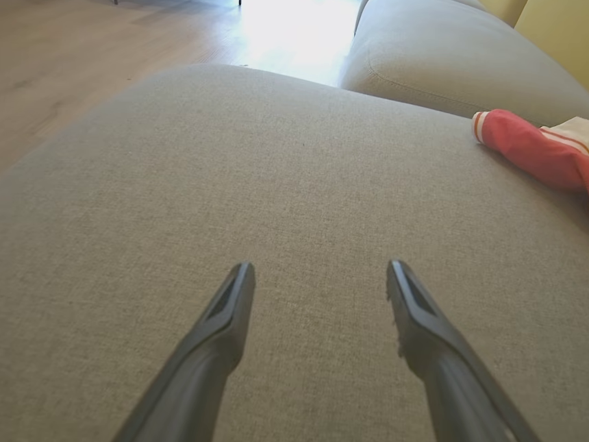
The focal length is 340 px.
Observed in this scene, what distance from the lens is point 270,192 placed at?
23.3 cm

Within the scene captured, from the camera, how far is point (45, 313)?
161 mm

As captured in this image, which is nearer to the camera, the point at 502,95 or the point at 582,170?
the point at 582,170

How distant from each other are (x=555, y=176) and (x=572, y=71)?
913mm

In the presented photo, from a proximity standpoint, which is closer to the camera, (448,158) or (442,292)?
(442,292)

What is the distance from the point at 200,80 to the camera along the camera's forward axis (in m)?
0.38

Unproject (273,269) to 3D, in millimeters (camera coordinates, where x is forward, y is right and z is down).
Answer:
(187, -11, 27)

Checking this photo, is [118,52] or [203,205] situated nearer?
[203,205]

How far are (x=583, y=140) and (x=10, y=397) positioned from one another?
1.508 feet

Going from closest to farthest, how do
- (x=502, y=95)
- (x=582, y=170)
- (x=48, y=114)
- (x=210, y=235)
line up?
(x=210, y=235)
(x=582, y=170)
(x=502, y=95)
(x=48, y=114)

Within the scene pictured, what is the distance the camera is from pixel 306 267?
0.19m

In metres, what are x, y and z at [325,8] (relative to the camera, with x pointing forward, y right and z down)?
(2.490, 0.231, -1.536)

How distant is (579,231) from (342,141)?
203mm

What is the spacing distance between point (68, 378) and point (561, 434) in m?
0.23

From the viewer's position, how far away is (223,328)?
0.08m

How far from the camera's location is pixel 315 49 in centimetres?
173.0

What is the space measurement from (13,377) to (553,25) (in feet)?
4.95

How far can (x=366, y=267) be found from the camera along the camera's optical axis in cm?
19.4

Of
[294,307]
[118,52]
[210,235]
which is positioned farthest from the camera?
[118,52]

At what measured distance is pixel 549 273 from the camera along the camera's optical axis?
20.5 cm

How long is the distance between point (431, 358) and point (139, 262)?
0.16 m

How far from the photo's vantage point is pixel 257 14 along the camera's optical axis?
2.05 meters

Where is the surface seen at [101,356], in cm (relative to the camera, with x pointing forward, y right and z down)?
(14.8, -8.5, 6.0)
